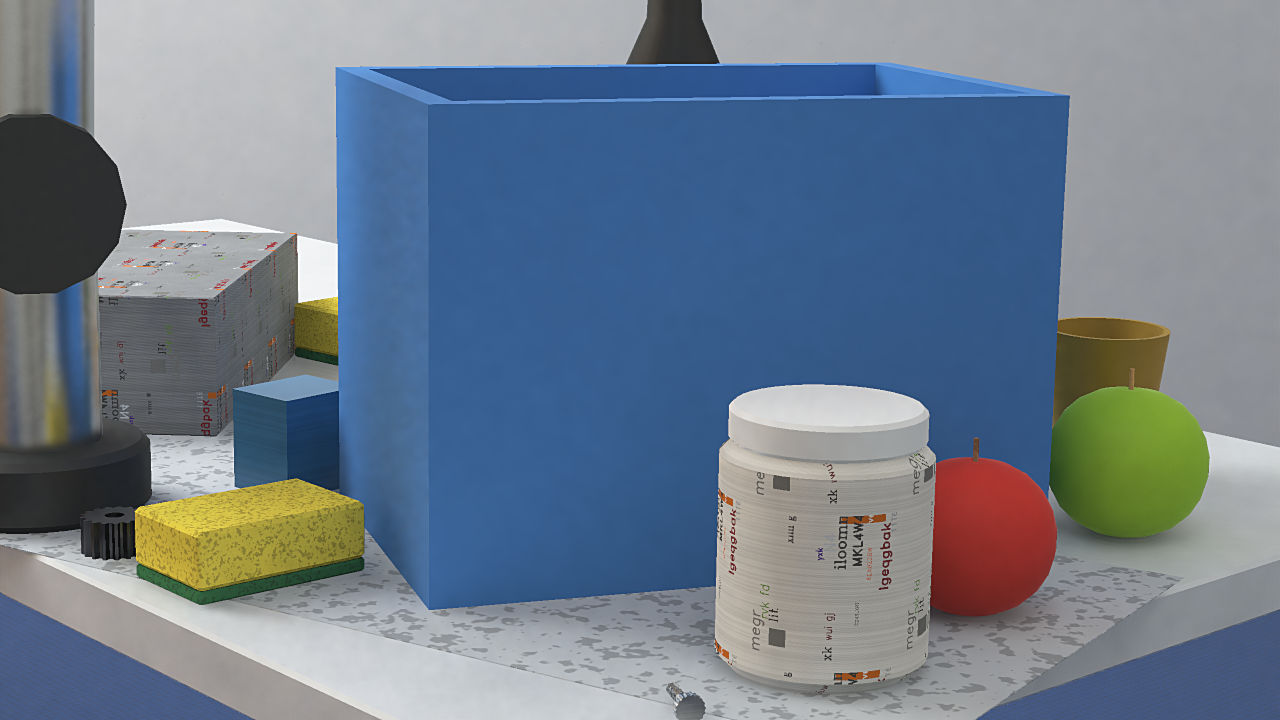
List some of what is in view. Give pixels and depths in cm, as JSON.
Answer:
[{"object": "jar", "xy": [825, 538], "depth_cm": 89.3}, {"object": "sponge", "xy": [249, 540], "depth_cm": 102.0}]

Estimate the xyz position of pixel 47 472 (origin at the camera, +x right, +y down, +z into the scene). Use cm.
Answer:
(-28.4, 5.4, 110.8)

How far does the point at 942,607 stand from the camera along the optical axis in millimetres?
1000

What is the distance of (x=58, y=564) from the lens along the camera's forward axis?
3.511ft

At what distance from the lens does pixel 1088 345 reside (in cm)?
122.0

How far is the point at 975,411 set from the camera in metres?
1.074

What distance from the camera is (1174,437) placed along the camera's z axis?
1.110 m

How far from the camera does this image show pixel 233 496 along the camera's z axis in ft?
3.490

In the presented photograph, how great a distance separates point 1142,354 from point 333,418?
42.5 centimetres

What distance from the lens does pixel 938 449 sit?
3.518 ft

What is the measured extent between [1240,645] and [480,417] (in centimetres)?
229.3

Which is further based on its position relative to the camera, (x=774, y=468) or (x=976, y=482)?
(x=976, y=482)

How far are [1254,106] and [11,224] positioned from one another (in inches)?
114.38

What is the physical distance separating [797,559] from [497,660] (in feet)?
0.447

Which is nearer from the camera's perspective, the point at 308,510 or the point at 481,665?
the point at 481,665

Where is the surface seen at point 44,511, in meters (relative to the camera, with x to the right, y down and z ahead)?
(-0.286, 0.073, 1.111)

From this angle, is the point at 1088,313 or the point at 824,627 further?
the point at 1088,313

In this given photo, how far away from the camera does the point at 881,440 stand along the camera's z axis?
0.893 m
